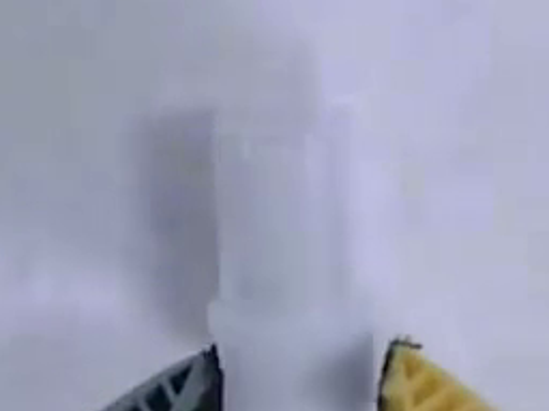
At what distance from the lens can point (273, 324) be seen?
11.7cm

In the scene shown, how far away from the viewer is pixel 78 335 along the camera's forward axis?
134mm

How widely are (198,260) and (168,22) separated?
0.032m

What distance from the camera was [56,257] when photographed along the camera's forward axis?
130mm

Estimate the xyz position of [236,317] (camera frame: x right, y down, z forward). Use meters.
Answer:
(-0.005, 0.014, 0.118)

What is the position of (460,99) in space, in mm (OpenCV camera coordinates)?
(24, -14, 127)

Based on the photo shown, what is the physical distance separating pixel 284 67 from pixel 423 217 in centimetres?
2.8

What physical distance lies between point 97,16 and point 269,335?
45 millimetres

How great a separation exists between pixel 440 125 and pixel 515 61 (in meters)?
0.013

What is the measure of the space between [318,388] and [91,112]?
46mm

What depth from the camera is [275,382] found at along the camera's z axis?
0.118m

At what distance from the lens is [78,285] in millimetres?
132

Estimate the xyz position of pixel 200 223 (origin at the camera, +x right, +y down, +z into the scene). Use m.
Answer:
(-0.010, 0.002, 0.130)

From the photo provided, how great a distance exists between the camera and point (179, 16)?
0.123 metres

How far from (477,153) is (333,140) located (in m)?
0.019

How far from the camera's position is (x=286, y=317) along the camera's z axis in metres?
0.117

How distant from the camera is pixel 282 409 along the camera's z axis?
119 millimetres

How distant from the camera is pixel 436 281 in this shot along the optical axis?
5.27 inches
